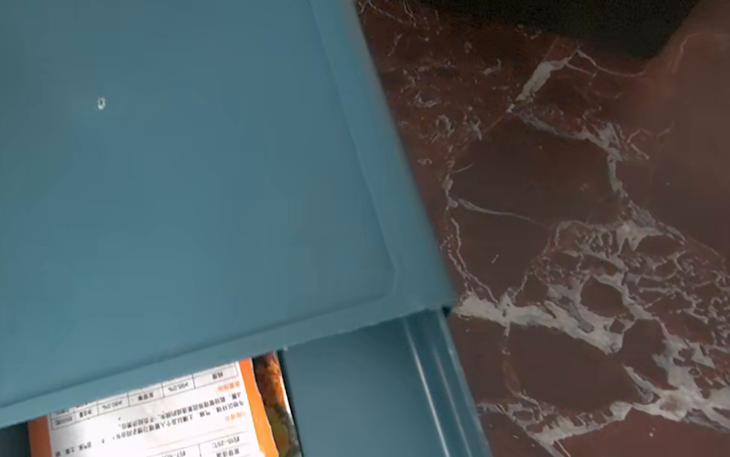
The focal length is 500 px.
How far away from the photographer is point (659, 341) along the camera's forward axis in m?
0.36

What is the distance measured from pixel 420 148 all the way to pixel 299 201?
26.4 cm

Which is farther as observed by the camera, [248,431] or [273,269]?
[248,431]

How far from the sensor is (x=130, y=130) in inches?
6.81

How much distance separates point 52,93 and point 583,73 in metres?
0.36

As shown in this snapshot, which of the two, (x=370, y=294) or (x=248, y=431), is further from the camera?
(x=248, y=431)

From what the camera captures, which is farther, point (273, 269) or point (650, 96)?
point (650, 96)

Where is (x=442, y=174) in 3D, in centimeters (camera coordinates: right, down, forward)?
(5.1, -3.4, 40.4)

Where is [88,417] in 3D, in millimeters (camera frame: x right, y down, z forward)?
(-121, 78, 193)

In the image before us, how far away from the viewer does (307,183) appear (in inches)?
6.33

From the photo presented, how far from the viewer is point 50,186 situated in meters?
0.17

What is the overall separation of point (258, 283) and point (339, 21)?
3.36 inches

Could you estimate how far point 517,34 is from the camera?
1.446 ft

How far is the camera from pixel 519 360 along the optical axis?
0.36 meters

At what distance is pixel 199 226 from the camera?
15.8 centimetres

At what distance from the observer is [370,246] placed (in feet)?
0.50

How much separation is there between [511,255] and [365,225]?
0.25m
